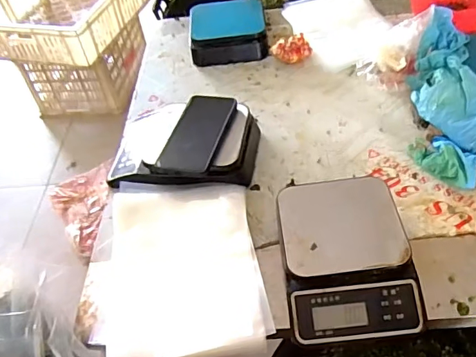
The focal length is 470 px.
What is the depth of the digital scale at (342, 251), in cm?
56.9
